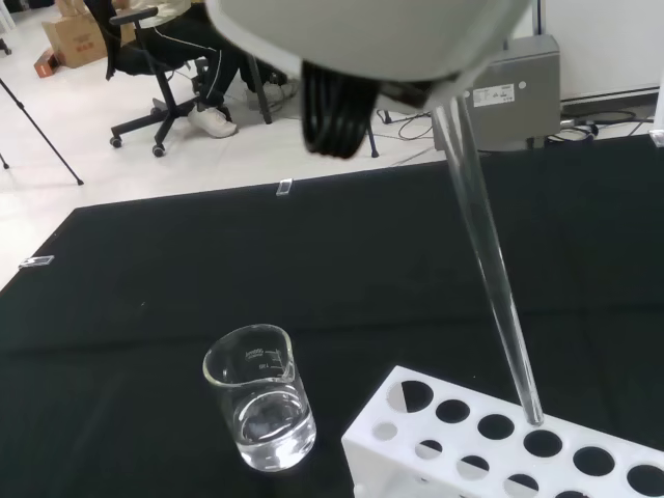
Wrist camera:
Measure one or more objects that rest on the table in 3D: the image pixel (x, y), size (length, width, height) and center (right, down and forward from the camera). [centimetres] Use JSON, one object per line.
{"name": "glass beaker", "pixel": [252, 372], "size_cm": [6.8, 6.5, 9.8], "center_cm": [-5.4, 11.9, 50.0]}

